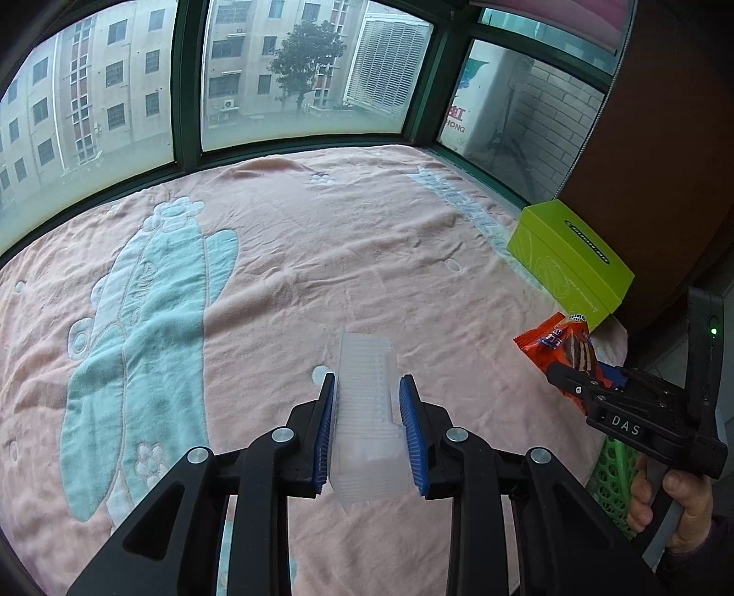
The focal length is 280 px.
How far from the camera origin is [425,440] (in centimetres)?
7.6

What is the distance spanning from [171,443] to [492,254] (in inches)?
18.40

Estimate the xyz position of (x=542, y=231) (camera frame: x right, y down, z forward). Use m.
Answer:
(0.267, -0.122, 0.355)

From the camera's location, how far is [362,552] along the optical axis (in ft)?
0.479

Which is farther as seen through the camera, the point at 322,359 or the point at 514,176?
the point at 514,176

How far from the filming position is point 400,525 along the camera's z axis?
164 mm

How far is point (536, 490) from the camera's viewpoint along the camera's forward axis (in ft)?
0.164

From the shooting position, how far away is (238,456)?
7.1cm

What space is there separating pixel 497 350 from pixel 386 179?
382mm

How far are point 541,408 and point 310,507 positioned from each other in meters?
0.244

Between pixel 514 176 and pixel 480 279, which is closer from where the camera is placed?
pixel 480 279

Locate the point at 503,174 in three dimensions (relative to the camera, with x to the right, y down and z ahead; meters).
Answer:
(0.568, -0.569, 0.968)

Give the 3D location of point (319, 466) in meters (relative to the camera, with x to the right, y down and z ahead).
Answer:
(-0.013, 0.042, 0.069)

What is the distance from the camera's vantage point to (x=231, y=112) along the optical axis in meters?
0.404

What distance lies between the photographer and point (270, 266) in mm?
298

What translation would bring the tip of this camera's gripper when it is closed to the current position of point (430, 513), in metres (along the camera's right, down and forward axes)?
(0.049, 0.119, 0.042)

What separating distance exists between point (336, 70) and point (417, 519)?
2.491 ft

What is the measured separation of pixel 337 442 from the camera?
0.310 ft

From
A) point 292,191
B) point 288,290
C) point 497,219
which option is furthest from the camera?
point 497,219

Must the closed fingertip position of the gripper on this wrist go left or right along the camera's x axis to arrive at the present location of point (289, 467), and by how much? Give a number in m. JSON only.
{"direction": "left", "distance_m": 0.021}

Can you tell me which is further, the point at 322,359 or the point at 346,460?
the point at 322,359

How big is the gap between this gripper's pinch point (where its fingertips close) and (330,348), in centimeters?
12.5

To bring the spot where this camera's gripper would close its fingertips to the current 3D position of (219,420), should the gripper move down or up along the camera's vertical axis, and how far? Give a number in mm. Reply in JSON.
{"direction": "down", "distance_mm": 50}

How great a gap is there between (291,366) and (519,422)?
0.731 feet

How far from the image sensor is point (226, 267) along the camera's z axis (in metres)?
0.287

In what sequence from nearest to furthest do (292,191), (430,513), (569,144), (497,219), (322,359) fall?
1. (430,513)
2. (322,359)
3. (292,191)
4. (497,219)
5. (569,144)

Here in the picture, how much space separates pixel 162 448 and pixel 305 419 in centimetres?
17.3
